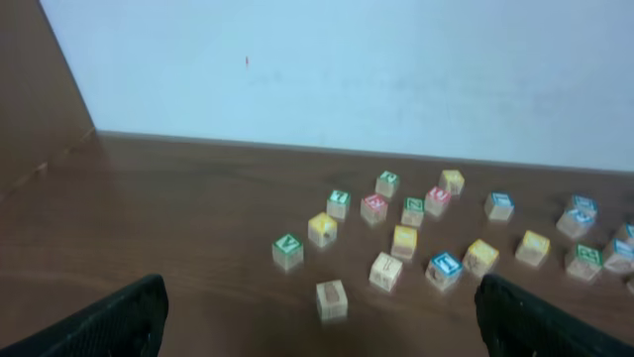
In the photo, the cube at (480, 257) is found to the right of the gripper.
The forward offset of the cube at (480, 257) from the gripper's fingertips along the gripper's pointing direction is 25.7 cm.
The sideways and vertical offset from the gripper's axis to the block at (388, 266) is 8.6 cm right and 20.0 cm down.
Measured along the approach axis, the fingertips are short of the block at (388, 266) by 23.9 cm.
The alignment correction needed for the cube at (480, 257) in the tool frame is 20.9 cm right and 20.1 cm down.
